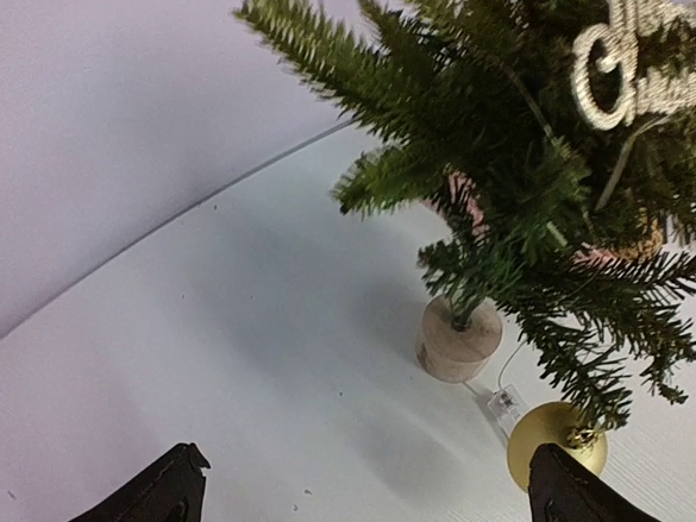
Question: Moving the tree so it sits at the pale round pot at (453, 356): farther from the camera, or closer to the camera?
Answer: farther

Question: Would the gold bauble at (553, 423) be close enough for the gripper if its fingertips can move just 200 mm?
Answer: yes

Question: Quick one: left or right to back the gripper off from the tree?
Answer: left

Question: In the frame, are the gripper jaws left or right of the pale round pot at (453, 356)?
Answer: left

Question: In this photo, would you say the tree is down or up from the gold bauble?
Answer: up

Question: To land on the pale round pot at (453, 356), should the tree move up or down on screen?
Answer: down

